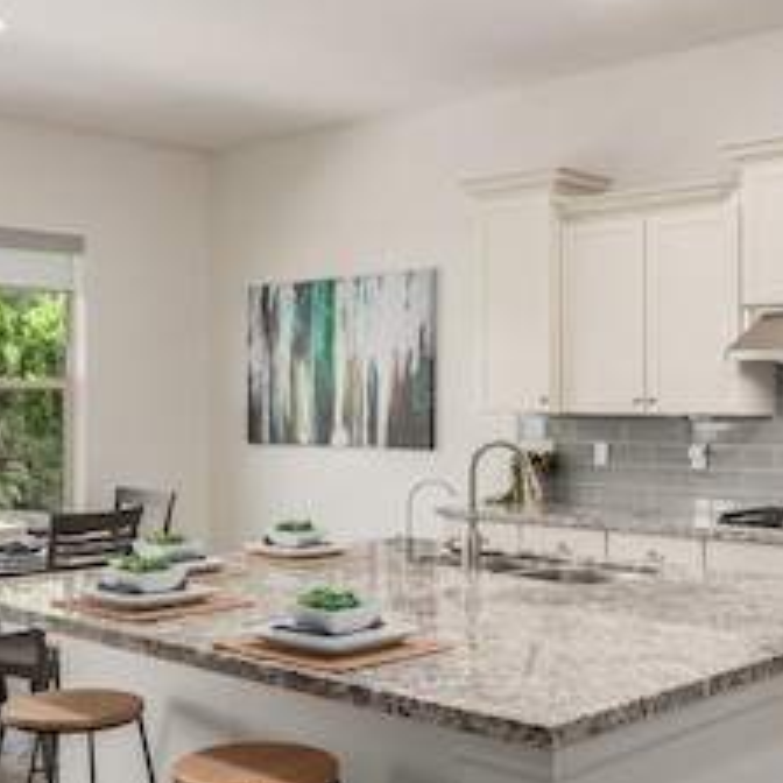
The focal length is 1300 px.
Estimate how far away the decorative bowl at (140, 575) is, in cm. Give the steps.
Edge pixels: (102, 576), (187, 576)
True size ≈ 19.2 cm
Size in pixels = 187 - 102 = 85 px
Distance from the camera = focal length · true size / size in pixels = 1300 · 19.2 / 85 = 293.6 cm
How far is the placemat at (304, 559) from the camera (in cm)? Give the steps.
Edge pixels: (237, 557), (365, 557)
True size ≈ 36.7 cm
Size in pixels = 365 - 237 = 128 px
Distance from the camera = focal length · true size / size in pixels = 1300 · 36.7 / 128 = 372.7 cm
